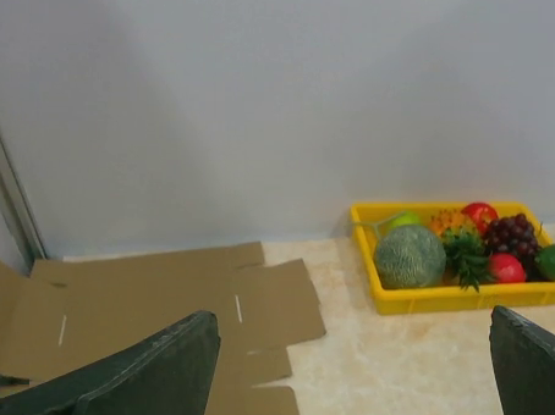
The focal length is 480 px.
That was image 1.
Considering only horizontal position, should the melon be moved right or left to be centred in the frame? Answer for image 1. left
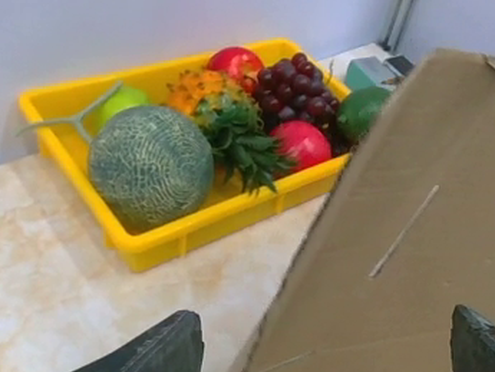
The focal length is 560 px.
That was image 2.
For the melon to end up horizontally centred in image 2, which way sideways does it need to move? right
